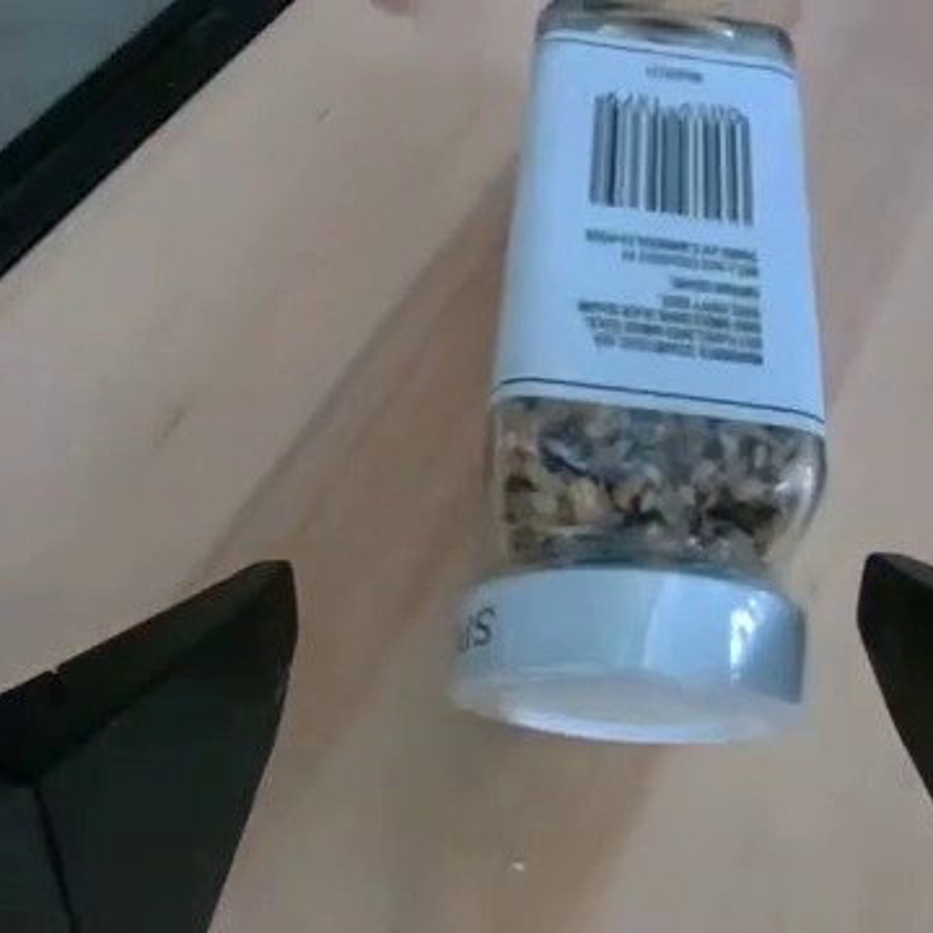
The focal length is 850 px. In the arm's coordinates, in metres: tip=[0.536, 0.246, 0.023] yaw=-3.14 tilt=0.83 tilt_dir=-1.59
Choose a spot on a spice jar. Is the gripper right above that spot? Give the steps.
Spice jar: pixel (654, 390)
Where the gripper would land: (601, 605)
Gap right in the picture ≈ 0.004 m
Gap up in the picture ≈ 0.019 m
Picture right, in the arm's axes = (cos(yaw), sin(yaw)) = (cos(-3.14), sin(-3.14)) = (-1.000, -0.002)
Picture up, in the arm's axes = (-sin(yaw), cos(yaw)) = (0.002, -1.000)
Move = gap right × picture right + gap up × picture up = 0.004 × (-1.000, -0.002) + 0.019 × (0.002, -1.000) = (-0.004, -0.019) m
New position = tip + move = (0.536, 0.246) + (-0.004, -0.019) = (0.532, 0.227) m
Distance to move = √((-0.004)² + (-0.019)²) = 0.019 m
Lined up (within 0.02 m)? 0.019 < 0.02, so yes
